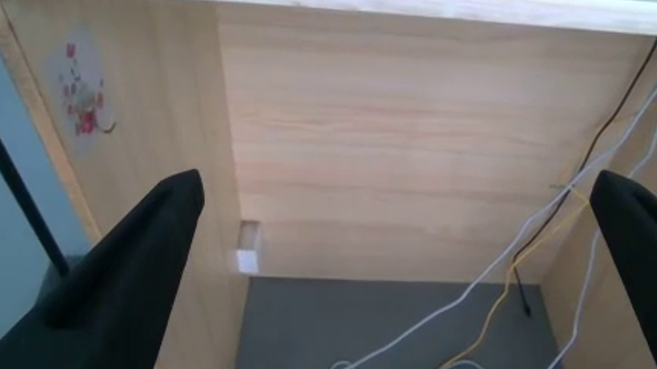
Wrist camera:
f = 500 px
The depth of the point at <325, 194> is 100 cm.
Relative to the camera, the point at <240, 105> sits at a depth of 86 cm.
The camera is separated from the point at <290, 289> by 116 cm.
The point at <486, 242> sits 110 cm from the camera.
The 3D distance between the point at <486, 242> and the point at <290, 289> comes to 46 cm.
Measured from the camera, the point at <19, 3> is 31 cm away.
In this photo, of the point at <122, 257> and the point at <582, 116>, the one closer to the camera is the point at <122, 257>.
